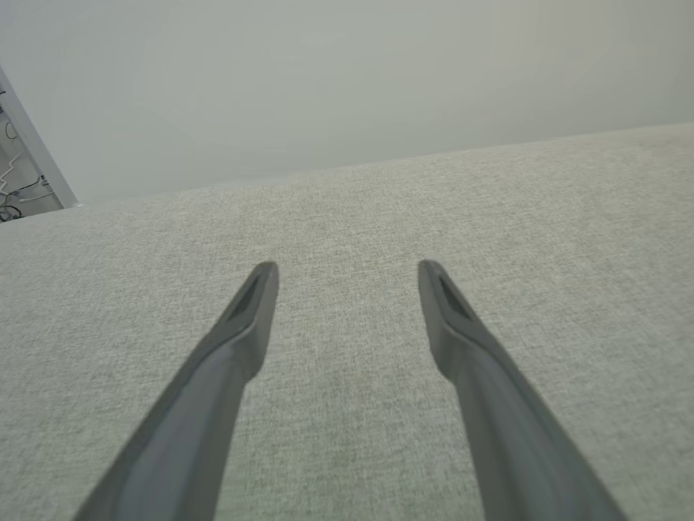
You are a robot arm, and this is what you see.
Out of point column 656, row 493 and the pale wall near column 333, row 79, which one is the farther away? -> The pale wall near column 333, row 79
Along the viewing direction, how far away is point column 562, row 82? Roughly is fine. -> 52 cm
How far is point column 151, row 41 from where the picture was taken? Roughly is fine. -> 42 cm
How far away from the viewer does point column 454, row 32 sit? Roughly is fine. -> 46 cm
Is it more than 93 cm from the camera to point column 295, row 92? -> No
